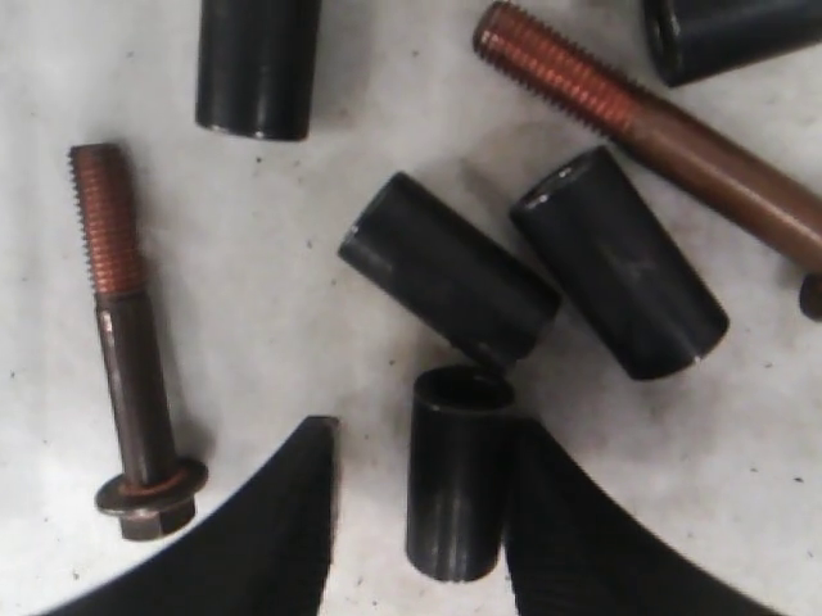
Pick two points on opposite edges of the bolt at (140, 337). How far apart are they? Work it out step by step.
Real size ≈ 7.2 cm
Edges: (126, 160), (156, 538)
Size in pixels = sqrt((156 - 126)^2 + (538 - 160)^2) = 379 px
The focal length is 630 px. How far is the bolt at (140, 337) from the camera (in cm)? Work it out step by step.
Distance from the camera = focal length * real size / size in pixels = 630 * 7.2 / 379 = 12.0 cm
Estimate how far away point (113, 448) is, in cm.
13.7
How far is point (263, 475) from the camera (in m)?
0.091
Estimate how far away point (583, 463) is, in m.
0.120
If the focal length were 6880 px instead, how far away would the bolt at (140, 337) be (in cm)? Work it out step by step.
Distance from the camera = focal length * real size / size in pixels = 6880 * 7.2 / 379 = 130.7 cm
